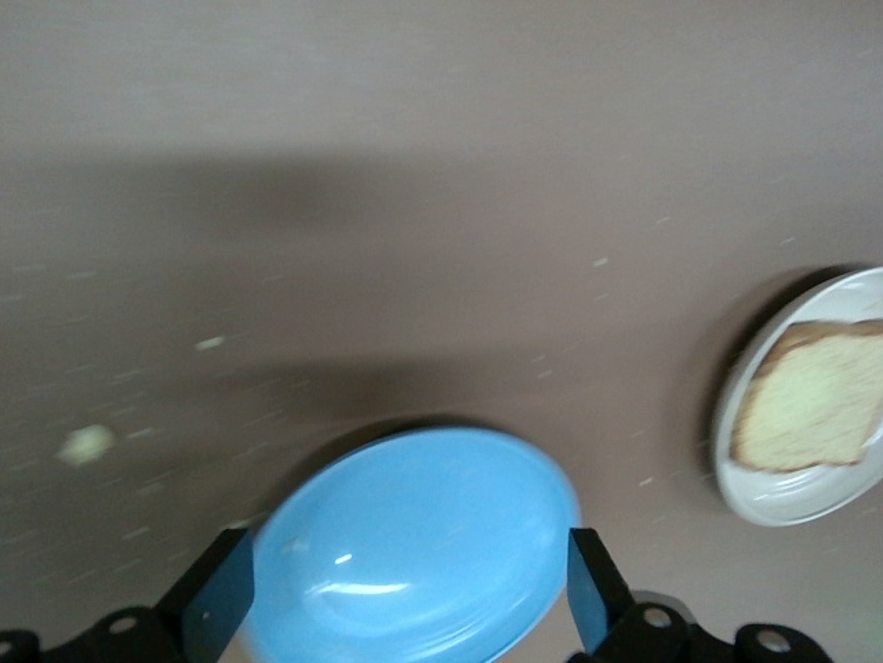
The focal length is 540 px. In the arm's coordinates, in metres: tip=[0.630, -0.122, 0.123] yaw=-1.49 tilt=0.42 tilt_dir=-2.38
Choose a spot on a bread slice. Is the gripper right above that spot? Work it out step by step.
Bread slice: at (810, 410)
Spot straight below the gripper: (357, 361)
Error right in the image ≈ 0.304 m
Error up in the image ≈ -0.075 m
Image right, in the arm's axes = (cos(yaw), sin(yaw)) = (cos(-1.49), sin(-1.49)) = (0.081, -0.997)
Image up, in the arm's axes = (-sin(yaw), cos(yaw)) = (0.997, 0.081)
Move = error right × image right + error up × image up = 0.304 × (0.081, -0.997) + (-0.075) × (0.997, 0.081) = (-0.050, -0.309) m
Target = tip + move = (0.630, -0.122) + (-0.050, -0.309) = (0.580, -0.431) m
Distance to move = √((-0.050)² + (-0.309)²) = 0.313 m
Lined up (within 0.02 m)? 0.313 ≥ 0.02, so no
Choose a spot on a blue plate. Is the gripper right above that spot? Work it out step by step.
Blue plate: at (421, 551)
Spot straight below the gripper: (357, 361)
Error right in the image ≈ 0.027 m
Error up in the image ≈ -0.132 m
Image right, in the arm's axes = (cos(yaw), sin(yaw)) = (cos(-1.49), sin(-1.49)) = (0.081, -0.997)
Image up, in the arm's axes = (-sin(yaw), cos(yaw)) = (0.997, 0.081)
Move = error right × image right + error up × image up = 0.027 × (0.081, -0.997) + (-0.132) × (0.997, 0.081) = (-0.129, -0.038) m
Target = tip + move = (0.630, -0.122) + (-0.129, -0.038) = (0.501, -0.160) m
Distance to move = √((-0.129)² + (-0.038)²) = 0.134 m
Lined up (within 0.02 m)? 0.134 ≥ 0.02, so no
